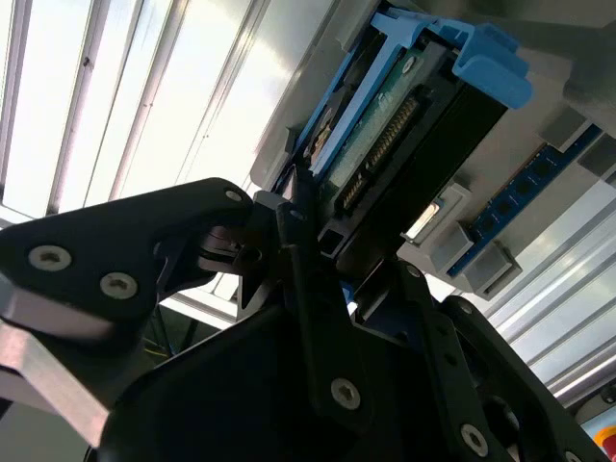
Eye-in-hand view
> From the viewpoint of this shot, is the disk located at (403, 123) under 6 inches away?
yes
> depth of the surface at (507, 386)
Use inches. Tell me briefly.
Along the camera's viewing axis, the surface at (507, 386) is 3.8 inches out.
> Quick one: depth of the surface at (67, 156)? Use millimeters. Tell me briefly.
The camera sees the surface at (67, 156) at a depth of 271 millimeters.
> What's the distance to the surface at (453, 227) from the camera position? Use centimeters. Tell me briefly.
The estimated depth of the surface at (453, 227) from the camera is 27.6 centimeters.
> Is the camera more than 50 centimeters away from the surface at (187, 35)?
no
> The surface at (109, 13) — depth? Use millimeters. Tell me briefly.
Relative to the camera, the surface at (109, 13) sits at a depth of 221 millimeters.
